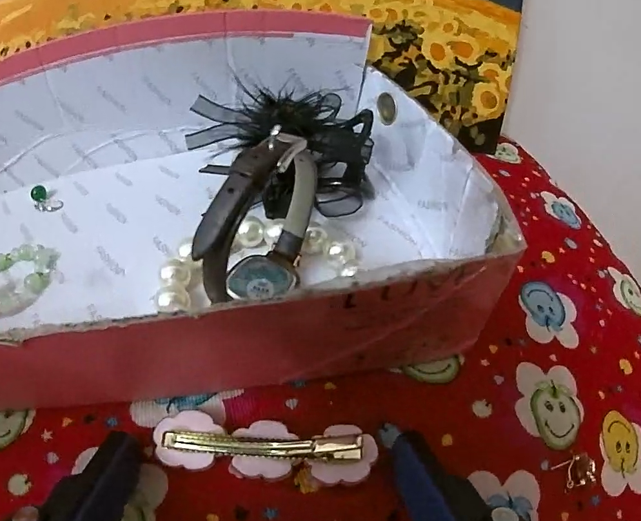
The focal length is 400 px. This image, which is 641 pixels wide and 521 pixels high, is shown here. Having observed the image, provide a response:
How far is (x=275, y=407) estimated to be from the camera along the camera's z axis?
0.385 ft

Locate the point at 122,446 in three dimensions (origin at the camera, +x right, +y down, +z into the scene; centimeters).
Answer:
(-5.2, 4.8, 8.7)

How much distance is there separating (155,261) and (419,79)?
19.9 cm

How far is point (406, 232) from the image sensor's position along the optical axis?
0.186 m

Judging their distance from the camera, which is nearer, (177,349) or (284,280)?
(177,349)

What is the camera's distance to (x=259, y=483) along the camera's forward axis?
0.100 m

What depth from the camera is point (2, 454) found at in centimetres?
8.8

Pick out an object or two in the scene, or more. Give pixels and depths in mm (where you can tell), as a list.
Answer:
- green bead pendant (39, 194): 183 mm
- gold hair clip (268, 447): 100 mm
- watch (264, 280): 143 mm
- green bead bracelet (4, 286)
- small gold earring (581, 473): 106 mm
- red box (197, 351): 95 mm

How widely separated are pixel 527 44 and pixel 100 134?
339 millimetres

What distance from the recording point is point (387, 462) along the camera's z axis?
4.29 inches

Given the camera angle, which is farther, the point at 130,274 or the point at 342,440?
the point at 130,274

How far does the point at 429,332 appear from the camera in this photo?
122 millimetres

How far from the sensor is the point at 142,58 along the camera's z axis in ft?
0.577

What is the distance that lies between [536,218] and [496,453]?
0.158m

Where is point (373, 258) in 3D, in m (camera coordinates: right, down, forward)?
(0.023, -0.001, 0.170)

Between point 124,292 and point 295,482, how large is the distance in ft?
0.321

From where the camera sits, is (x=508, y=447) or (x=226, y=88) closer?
(x=508, y=447)

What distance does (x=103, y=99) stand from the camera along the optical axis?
186mm
